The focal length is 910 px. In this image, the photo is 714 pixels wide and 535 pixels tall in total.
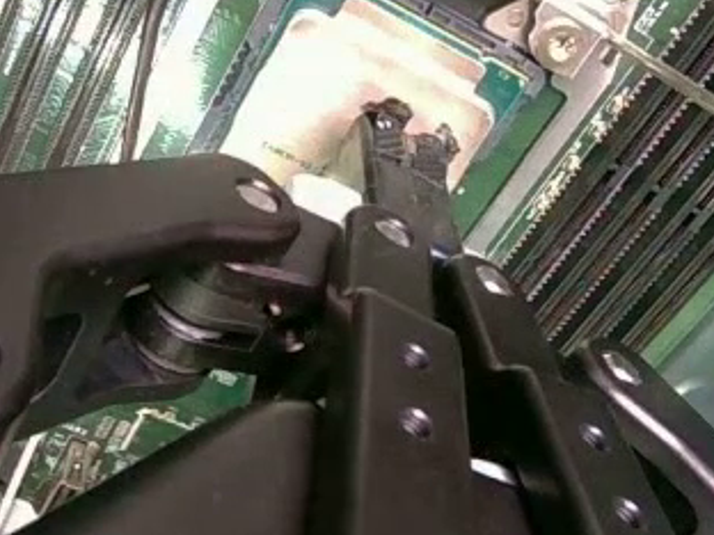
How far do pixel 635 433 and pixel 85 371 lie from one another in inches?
2.69

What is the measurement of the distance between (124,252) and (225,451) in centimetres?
2.6

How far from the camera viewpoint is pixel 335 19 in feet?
0.510

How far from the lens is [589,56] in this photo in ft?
0.544

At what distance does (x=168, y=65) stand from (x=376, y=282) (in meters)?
0.074

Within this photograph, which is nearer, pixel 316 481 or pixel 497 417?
pixel 316 481

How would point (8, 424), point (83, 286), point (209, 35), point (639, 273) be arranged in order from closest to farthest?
1. point (8, 424)
2. point (83, 286)
3. point (209, 35)
4. point (639, 273)

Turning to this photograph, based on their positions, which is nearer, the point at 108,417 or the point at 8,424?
the point at 8,424

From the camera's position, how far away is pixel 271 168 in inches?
6.66

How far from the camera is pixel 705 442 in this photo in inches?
4.68

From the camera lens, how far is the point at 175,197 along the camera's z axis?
105 millimetres

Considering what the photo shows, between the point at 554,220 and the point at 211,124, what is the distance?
0.232ft

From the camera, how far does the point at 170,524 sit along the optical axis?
0.069 m

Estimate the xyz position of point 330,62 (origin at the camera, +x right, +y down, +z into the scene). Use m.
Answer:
(-0.005, -0.036, 0.158)

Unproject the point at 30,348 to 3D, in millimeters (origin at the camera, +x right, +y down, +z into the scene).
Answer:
(-27, 7, 74)

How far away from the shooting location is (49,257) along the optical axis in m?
0.084

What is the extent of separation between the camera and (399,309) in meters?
0.104

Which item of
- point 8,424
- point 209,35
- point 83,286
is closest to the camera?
point 8,424

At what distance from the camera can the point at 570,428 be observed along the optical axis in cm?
10.0

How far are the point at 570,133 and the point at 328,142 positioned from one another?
0.154 ft

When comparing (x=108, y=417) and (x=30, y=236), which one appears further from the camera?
(x=108, y=417)

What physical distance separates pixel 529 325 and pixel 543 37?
0.057 m

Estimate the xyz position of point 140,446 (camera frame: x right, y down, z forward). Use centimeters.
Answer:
(-5.1, 4.2, 21.6)
